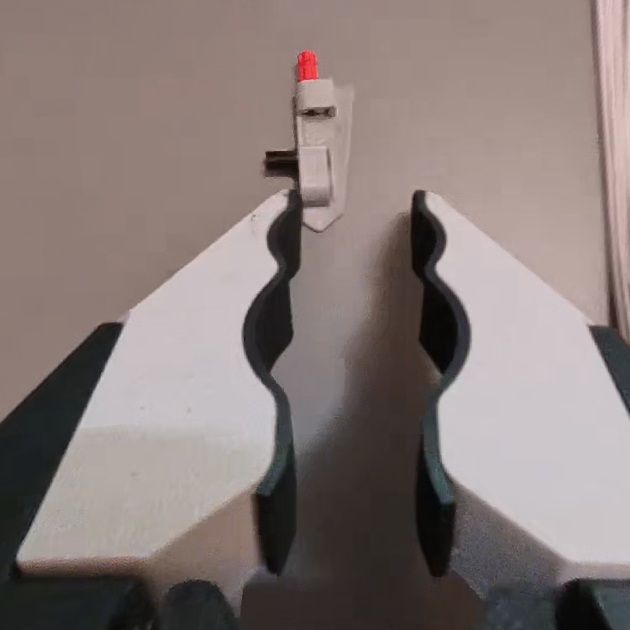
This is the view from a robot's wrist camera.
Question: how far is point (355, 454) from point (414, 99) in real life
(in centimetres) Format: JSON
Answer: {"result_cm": 9.2}

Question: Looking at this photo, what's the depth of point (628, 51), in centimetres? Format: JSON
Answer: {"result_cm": 16.1}

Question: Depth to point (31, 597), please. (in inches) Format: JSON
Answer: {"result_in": 2.6}

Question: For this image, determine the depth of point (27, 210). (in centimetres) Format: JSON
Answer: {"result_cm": 16.0}

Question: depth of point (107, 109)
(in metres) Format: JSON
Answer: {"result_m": 0.164}

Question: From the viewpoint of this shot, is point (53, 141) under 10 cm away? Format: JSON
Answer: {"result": false}

